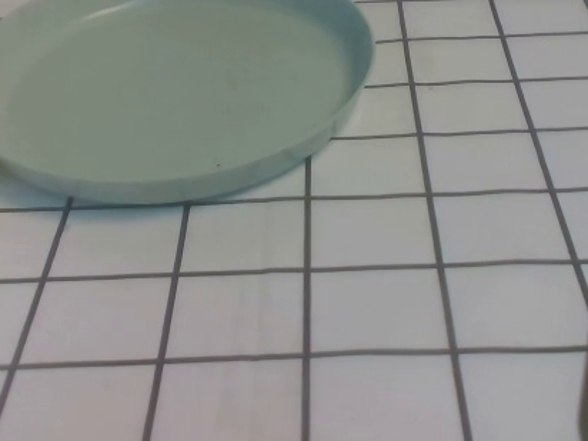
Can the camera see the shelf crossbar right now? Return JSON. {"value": false}
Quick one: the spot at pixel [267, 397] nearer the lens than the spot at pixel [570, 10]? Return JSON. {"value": true}
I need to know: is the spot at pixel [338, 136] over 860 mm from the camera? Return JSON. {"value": false}
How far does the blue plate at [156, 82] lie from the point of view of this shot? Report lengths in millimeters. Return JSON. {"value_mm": 435}
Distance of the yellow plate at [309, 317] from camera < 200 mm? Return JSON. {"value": null}
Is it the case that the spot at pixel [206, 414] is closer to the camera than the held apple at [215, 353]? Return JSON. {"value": null}
